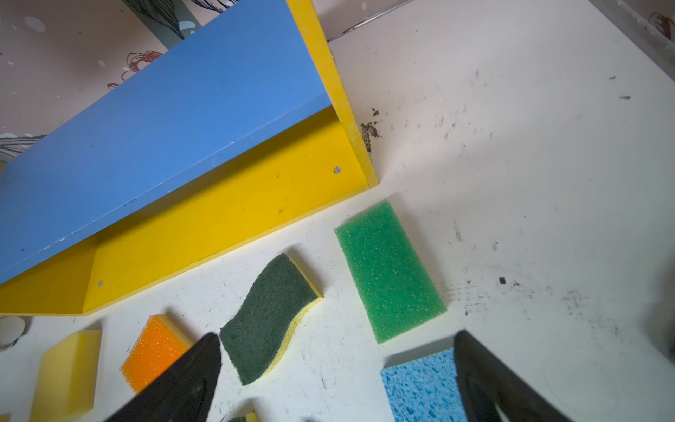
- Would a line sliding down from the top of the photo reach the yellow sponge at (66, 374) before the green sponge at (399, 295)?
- no
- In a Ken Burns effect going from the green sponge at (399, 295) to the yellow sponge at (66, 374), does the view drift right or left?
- left
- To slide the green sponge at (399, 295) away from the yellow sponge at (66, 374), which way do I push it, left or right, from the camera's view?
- right
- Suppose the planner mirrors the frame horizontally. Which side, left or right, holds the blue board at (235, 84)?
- right
